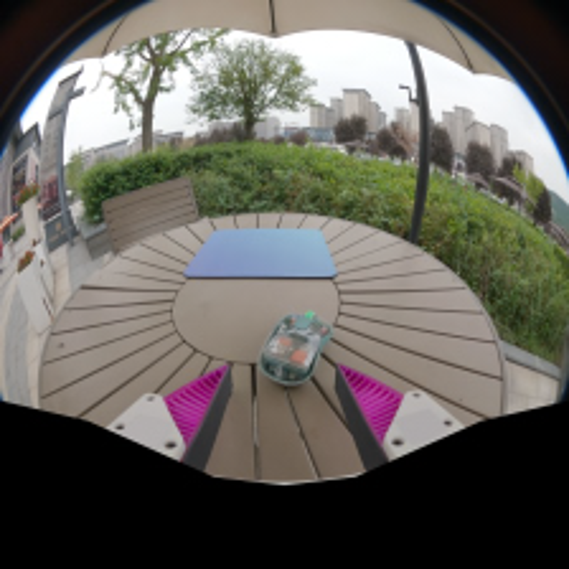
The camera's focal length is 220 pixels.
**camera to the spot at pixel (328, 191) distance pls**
about 177.3cm

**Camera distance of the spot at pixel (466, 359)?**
about 19.5cm

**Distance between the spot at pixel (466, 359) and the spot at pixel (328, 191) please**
about 181.5cm

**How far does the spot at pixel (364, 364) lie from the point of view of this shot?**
about 21.4cm

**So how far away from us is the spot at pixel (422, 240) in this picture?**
about 137.4cm

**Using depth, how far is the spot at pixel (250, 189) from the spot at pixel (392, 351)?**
about 248.3cm

